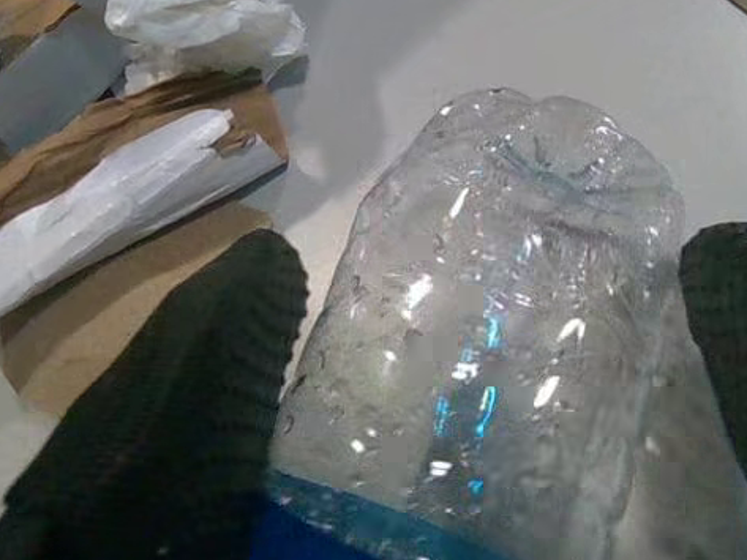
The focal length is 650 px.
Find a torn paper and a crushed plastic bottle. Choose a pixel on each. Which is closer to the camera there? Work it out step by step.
Torn paper: at (188, 16), depth ≈ 15.0 cm
Crushed plastic bottle: at (466, 398), depth ≈ 8.2 cm
Compare the depths: 8.2 < 15.0
Closer: crushed plastic bottle
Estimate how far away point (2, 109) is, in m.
0.175
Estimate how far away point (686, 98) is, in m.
0.143
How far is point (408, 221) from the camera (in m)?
0.097
